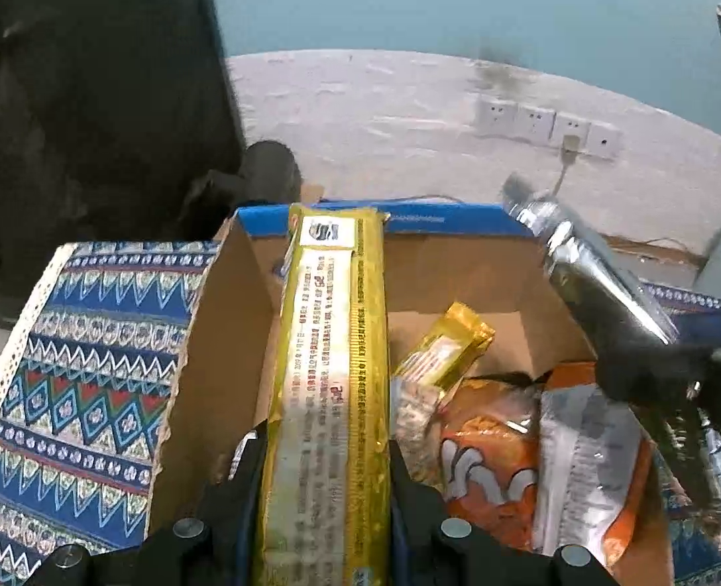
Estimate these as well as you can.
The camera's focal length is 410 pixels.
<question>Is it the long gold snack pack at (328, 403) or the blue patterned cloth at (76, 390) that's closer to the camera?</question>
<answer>the long gold snack pack</answer>
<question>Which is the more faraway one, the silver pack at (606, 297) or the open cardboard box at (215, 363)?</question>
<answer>the open cardboard box</answer>
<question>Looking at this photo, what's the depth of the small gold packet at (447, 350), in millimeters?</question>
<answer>approx. 283 millimeters</answer>
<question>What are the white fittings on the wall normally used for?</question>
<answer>Plugging in electrical devices</answer>
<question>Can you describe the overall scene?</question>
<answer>A black gripper holds a packaged item above an open container with several snack-like packets inside. The container rests on a surface covered with patterned fabric, and a second dark device with a shiny item reaches in from the right. Behind them is a wall that is pale below and blue above.</answer>
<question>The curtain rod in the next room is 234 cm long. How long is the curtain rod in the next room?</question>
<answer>The curtain rod in the next room is 234 cm long.</answer>
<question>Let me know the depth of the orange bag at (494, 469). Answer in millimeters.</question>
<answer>approx. 192 millimeters</answer>
